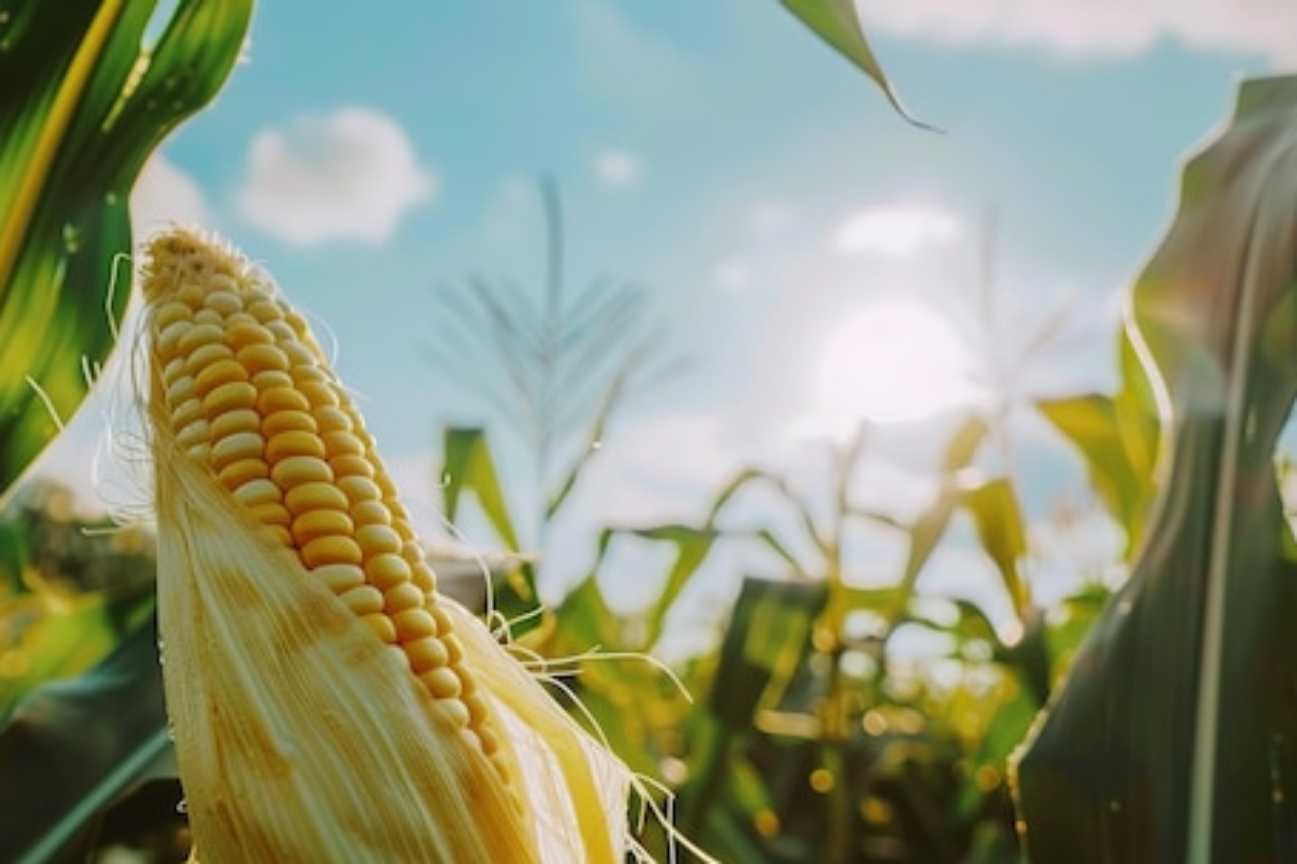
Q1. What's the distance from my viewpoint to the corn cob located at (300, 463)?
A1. Approx. 33.6 cm

